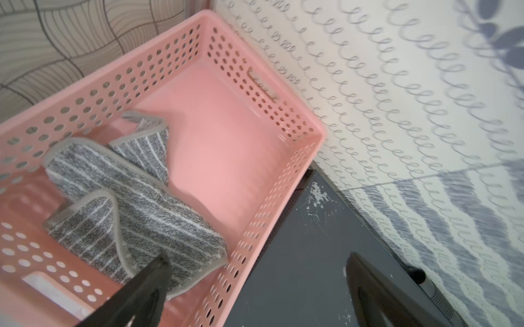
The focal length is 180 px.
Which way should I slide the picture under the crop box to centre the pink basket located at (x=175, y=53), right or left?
Right.

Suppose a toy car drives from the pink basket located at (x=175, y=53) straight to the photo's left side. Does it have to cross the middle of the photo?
No.

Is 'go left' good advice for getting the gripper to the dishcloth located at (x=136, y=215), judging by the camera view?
Yes.

